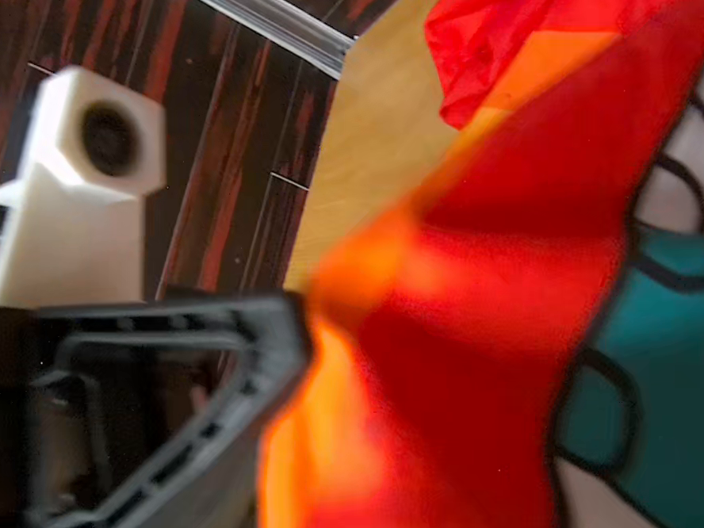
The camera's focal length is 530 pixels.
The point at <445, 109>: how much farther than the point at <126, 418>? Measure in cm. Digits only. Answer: 28.6
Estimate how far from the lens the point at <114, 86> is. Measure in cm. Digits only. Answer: 16.6
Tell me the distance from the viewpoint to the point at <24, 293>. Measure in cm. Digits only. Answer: 14.9
